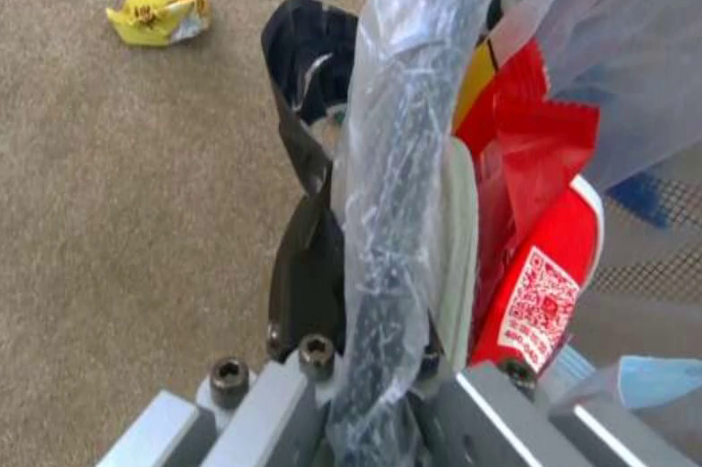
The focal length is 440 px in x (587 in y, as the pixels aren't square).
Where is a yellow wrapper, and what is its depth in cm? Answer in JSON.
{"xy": [159, 14], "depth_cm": 42.0}
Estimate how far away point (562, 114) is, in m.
0.15
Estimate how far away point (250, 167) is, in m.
0.43
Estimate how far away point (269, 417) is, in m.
0.08
